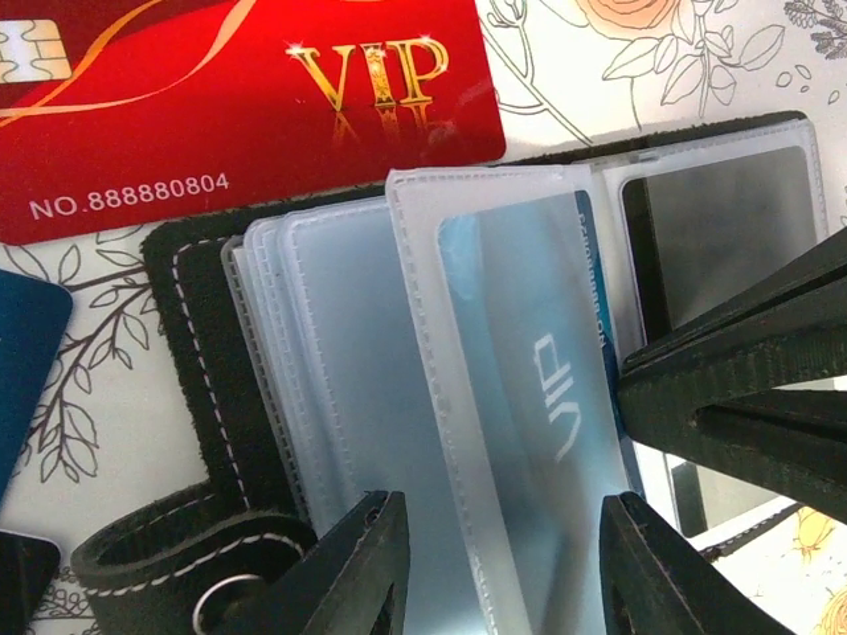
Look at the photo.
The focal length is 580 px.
Would the Vip card at (140,111) sit on the right once the photo is rotated through 180 degrees?
Answer:
yes
Sweeping the gripper from the image's left edge toward its right edge, which object does it meet first, the blue card at (0,314) or the Vip card at (140,111)?
Answer:
the blue card
Compared with panning left, does panning the camera right carry less or more chance of the blue card at (0,314) blocking the middle of the view?
Answer:
less
